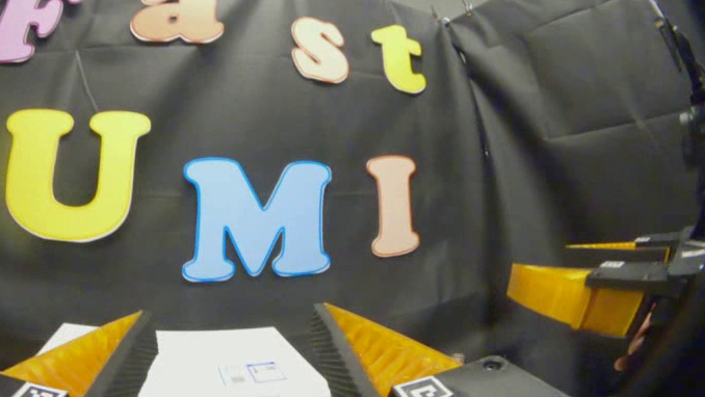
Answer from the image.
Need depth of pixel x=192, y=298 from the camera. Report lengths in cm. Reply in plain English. Seen from the camera, pixel x=192, y=298 lies at a depth of 63.4 cm.
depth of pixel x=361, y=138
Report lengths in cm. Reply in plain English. The distance between the camera and pixel x=361, y=138 comes out to 91.9 cm.
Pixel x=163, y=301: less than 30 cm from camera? Nope
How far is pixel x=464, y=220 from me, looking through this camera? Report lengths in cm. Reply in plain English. Pixel x=464, y=220 appears at a camera distance of 104.4 cm.
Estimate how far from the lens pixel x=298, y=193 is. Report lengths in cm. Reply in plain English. The estimated depth of pixel x=298, y=193 from the camera is 79.4 cm.
